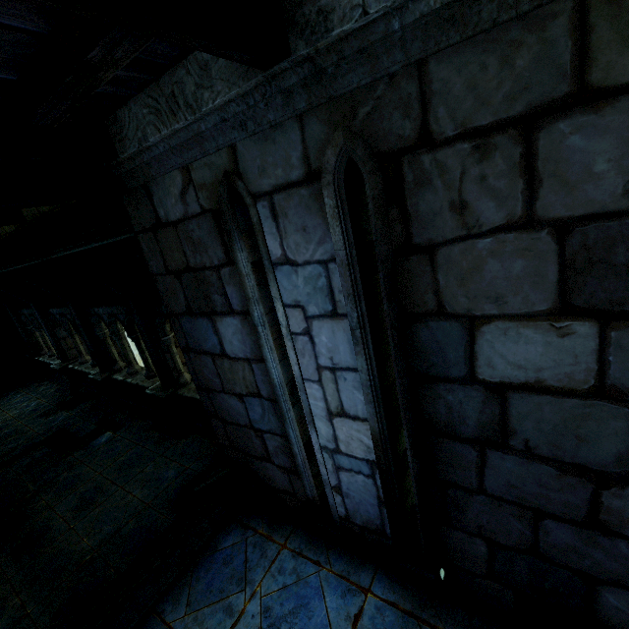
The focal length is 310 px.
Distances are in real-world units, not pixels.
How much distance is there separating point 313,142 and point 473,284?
1.24m

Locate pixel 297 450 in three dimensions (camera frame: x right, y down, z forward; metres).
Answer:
(-0.17, 1.38, 3.19)

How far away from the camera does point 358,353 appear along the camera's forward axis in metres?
2.30

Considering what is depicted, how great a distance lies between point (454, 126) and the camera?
1.49m

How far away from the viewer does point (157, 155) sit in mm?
2518

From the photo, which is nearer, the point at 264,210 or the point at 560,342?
the point at 560,342

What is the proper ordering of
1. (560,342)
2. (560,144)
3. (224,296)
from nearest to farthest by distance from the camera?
(560,144) → (560,342) → (224,296)

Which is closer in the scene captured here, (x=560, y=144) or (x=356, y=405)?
(x=560, y=144)

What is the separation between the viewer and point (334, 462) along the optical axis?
9.80ft

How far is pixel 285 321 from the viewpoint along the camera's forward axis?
256cm

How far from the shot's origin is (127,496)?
19.4 ft

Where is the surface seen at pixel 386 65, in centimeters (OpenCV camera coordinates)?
(35, -121, 153)

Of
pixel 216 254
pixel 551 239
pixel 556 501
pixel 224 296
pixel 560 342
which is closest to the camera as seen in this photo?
pixel 551 239

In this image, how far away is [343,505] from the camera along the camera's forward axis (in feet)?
10.4

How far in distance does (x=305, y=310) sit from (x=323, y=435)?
1254 millimetres

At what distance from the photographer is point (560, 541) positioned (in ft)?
6.70

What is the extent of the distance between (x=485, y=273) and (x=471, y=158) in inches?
22.6

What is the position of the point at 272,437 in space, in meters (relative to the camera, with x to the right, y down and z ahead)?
(-0.45, 1.32, 3.37)

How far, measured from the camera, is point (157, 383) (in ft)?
25.7

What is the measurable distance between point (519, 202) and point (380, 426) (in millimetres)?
1787

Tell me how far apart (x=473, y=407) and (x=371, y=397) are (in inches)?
27.7

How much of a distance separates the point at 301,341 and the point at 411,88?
1787mm
